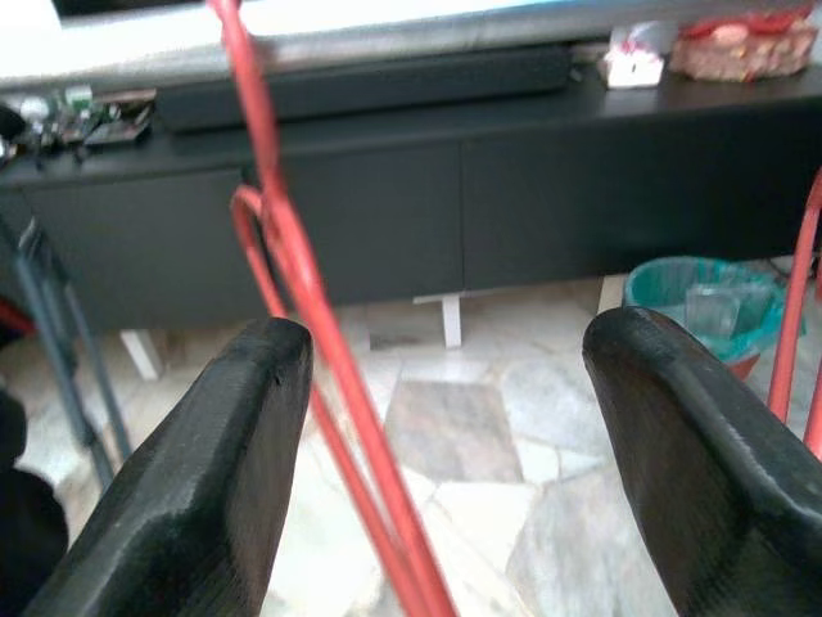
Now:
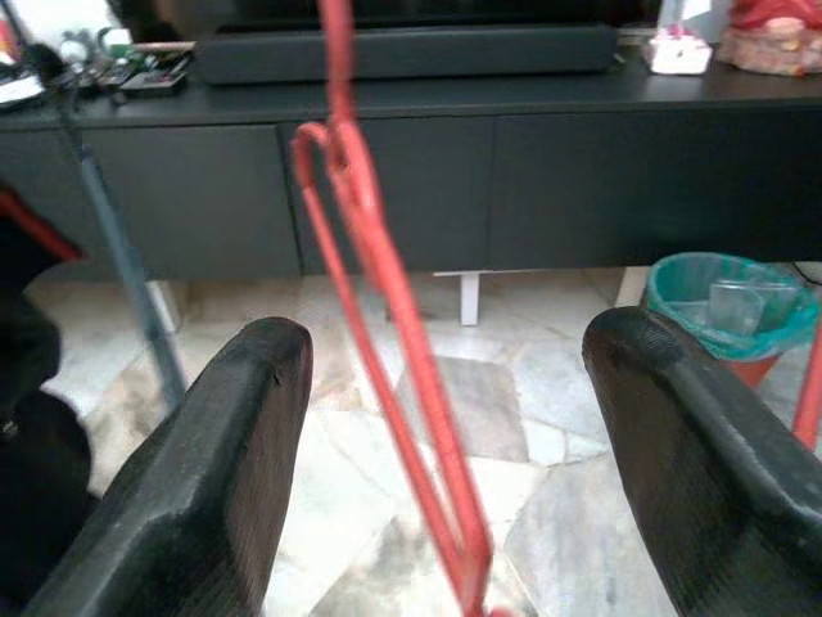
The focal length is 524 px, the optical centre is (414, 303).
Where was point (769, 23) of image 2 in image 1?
[716, 32]
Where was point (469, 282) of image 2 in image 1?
[450, 304]
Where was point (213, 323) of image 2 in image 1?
[196, 367]
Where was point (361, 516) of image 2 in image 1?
[359, 554]
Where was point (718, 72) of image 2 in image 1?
[672, 83]
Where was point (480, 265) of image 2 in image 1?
[459, 287]
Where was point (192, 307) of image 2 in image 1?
[173, 353]
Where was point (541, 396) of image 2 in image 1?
[531, 413]
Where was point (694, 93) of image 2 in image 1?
[651, 105]
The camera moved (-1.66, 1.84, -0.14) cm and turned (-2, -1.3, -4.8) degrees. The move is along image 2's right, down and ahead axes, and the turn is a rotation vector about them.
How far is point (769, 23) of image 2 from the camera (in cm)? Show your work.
Same point in image 1: (716, 32)
Lens distortion: small
Corrected for the turn = (716, 32) rotated by (2, 1.3, 4.8) degrees = (761, 32)
Shift in y = 32 - 23 = 9 px, too small to triangulate
Estimated depth ~ 93.8 cm
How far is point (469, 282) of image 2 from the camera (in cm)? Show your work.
Same point in image 1: (450, 304)
Lens distortion: small
Corrected for the turn = (450, 304) rotated by (2, 1.3, 4.8) degrees = (463, 289)
Shift in y = 289 - 282 = 7 px, too small to triangulate
Estimated depth ~ 114.4 cm
